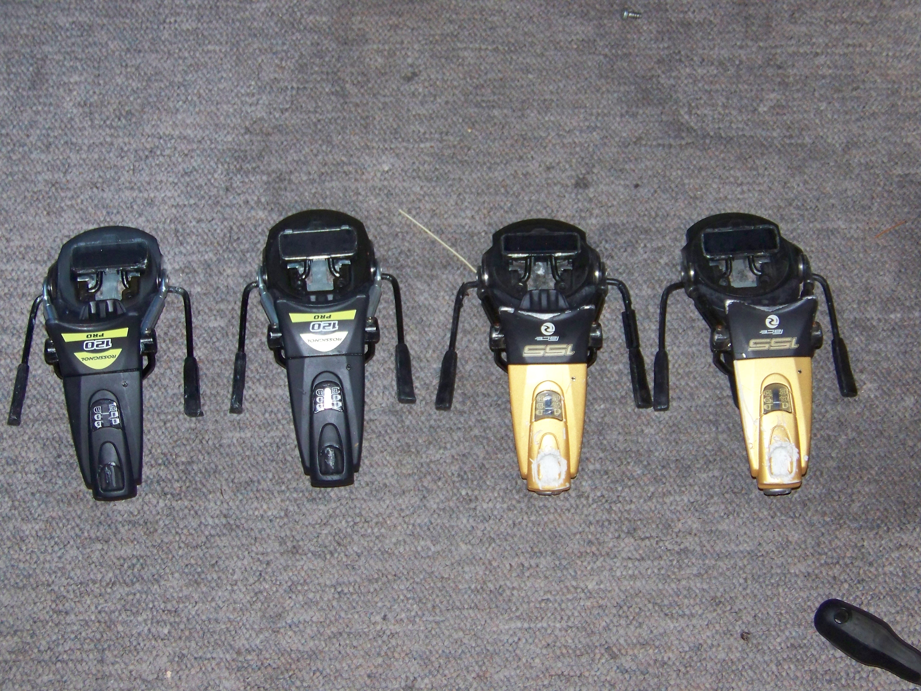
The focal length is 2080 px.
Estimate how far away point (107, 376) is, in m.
1.352
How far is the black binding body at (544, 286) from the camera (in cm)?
140.2
